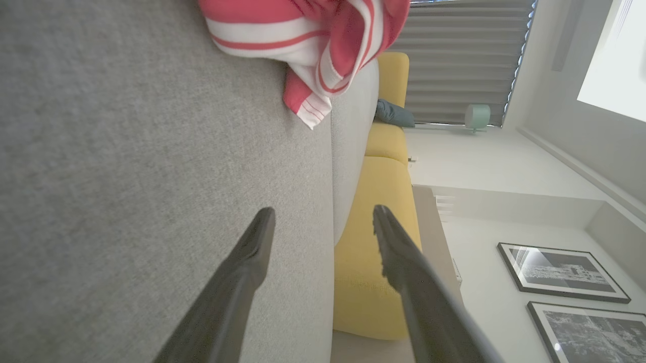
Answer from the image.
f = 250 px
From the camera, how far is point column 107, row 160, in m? 0.09 m.
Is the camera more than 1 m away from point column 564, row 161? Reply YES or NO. YES.
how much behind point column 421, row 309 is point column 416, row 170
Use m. 2.20 m.
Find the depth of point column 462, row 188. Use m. 1.99 m.
